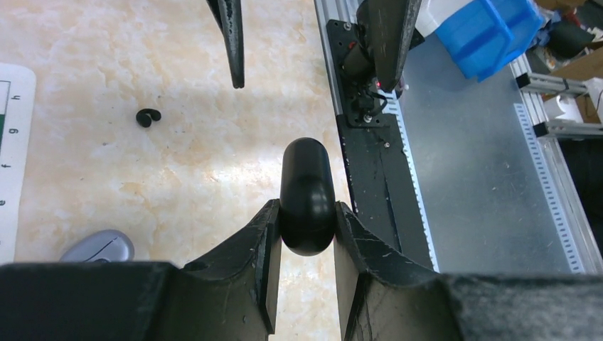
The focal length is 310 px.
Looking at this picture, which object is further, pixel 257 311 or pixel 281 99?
pixel 281 99

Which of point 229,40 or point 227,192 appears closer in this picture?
point 229,40

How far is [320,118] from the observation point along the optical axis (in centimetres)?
46.6

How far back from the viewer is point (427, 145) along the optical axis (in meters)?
0.54

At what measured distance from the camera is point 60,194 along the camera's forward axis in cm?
30.6

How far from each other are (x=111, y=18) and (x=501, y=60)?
0.64 m

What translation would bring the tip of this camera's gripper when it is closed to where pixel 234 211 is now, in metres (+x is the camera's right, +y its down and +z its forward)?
(-0.088, 0.030, 0.224)

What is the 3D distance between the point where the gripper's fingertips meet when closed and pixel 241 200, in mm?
245

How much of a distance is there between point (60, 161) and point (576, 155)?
1017 mm

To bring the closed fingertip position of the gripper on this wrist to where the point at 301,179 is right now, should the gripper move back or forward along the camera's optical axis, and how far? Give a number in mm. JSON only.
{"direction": "back", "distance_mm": 20}

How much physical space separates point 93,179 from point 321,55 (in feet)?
1.21

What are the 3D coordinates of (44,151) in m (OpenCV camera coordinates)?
(-0.269, -0.019, 0.311)

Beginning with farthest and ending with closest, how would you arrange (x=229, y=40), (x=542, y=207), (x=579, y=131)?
(x=579, y=131) → (x=542, y=207) → (x=229, y=40)

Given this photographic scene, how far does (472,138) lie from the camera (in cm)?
59.3

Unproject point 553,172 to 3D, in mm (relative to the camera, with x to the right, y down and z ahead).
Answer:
(548, 4, 674)

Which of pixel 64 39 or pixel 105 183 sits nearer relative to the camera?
pixel 105 183

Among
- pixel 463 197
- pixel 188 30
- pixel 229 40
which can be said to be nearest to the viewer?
pixel 229 40

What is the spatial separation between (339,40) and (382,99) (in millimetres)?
125

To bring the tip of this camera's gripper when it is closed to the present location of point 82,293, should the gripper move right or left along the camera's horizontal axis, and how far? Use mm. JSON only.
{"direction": "left", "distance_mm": 24}

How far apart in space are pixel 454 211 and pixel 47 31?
2.015 feet

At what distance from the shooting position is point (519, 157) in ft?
2.09

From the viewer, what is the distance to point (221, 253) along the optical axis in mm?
83

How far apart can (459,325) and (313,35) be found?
0.54 metres

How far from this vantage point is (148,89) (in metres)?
0.37

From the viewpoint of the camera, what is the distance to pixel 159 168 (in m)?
0.35

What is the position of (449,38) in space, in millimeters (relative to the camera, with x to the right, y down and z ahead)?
(291, -269, 622)

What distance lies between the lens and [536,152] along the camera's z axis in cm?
66.9
